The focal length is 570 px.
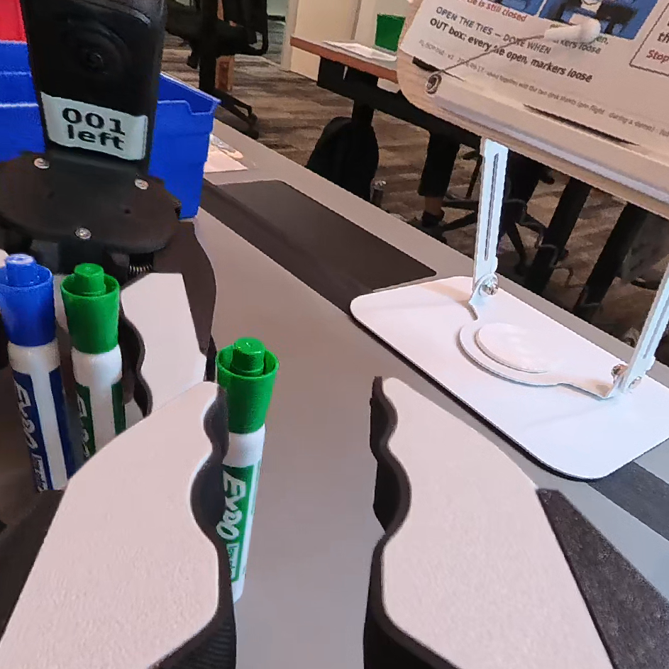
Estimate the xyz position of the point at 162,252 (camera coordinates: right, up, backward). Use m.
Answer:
(-0.073, 0.031, -0.243)

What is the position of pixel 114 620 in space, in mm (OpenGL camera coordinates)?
(-28, -36, -65)

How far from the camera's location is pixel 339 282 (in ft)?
1.643

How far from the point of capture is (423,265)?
1.859 feet

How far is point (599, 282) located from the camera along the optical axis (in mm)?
1977

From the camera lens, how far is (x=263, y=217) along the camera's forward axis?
23.58 inches

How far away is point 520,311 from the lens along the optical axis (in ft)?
1.662

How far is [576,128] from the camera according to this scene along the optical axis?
0.334 m

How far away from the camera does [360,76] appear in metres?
2.310

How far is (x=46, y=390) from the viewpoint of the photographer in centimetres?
20.1

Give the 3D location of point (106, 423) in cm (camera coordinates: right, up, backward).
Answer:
(-8.7, -3.5, -21.0)

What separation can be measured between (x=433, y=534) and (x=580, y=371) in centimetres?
38.7

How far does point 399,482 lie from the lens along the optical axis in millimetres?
93
